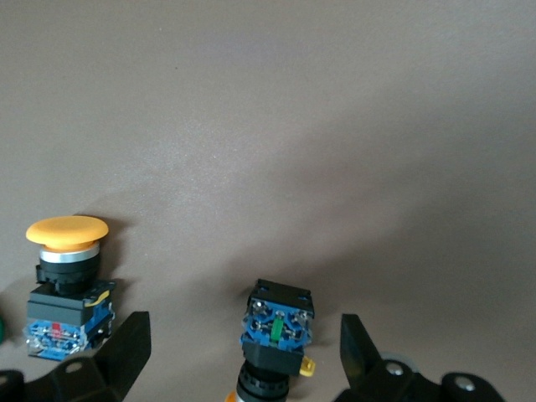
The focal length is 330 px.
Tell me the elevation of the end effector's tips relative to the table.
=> 3.0cm
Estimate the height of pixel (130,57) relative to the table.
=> 0.0cm
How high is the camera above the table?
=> 18.4cm
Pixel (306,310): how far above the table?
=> 2.4cm
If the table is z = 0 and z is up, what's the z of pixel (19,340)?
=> 0.0cm
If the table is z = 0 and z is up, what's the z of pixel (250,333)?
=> 2.8cm
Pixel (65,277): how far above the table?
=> 3.1cm
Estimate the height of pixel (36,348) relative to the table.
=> 3.0cm
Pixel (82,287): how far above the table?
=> 2.3cm
